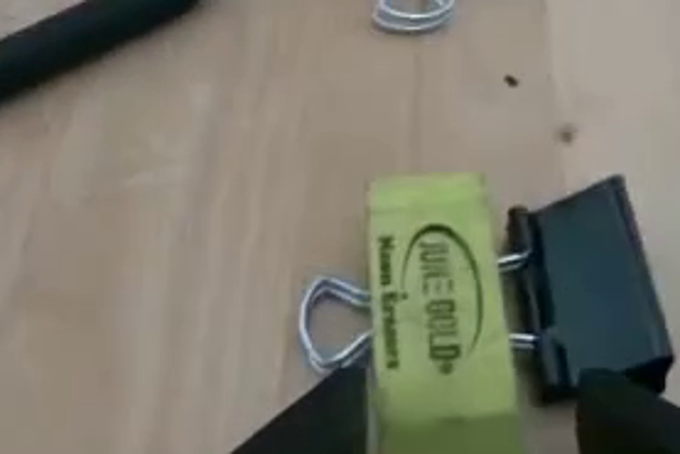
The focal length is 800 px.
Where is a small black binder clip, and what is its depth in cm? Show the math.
Location: (595, 330)
Edge pixels: (521, 317), (651, 280)
Size in the image = √((651 − 521)² + (317 − 280)²) = 135 px
Actual size ≈ 2.0 cm
Depth = focal length × actual size ÷ size in the image = 800 × 2.0 ÷ 135 = 11.9 cm
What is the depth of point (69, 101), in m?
0.153
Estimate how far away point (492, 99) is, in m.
0.155
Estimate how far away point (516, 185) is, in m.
0.144
